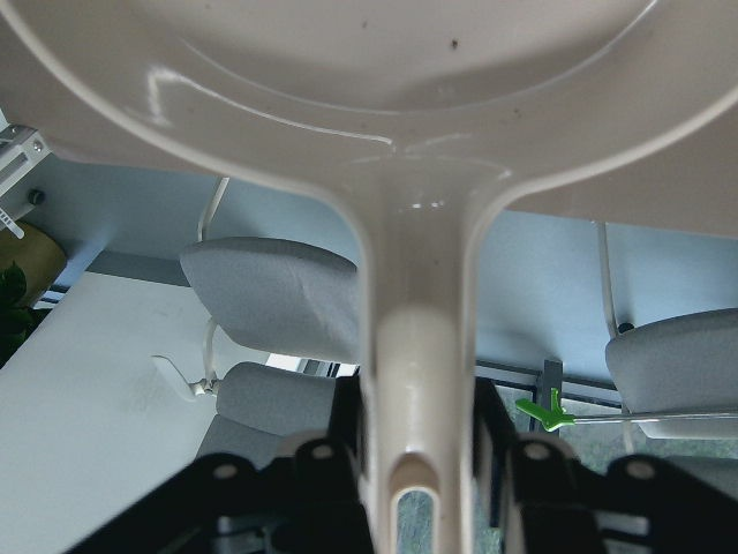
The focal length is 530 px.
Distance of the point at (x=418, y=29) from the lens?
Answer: It's about 172 mm away.
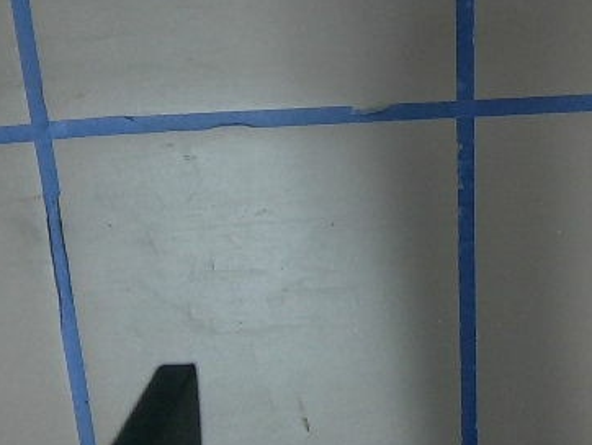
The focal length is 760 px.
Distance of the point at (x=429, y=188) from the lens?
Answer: It's about 430 mm away.
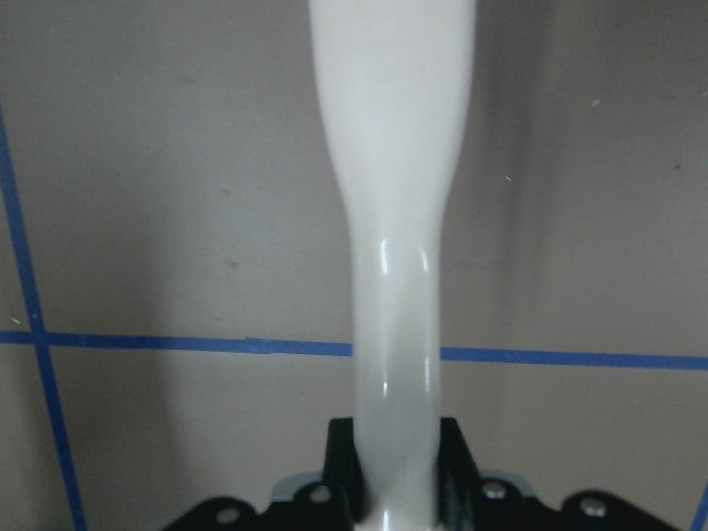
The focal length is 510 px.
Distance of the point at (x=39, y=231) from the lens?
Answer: It's about 310 mm away.
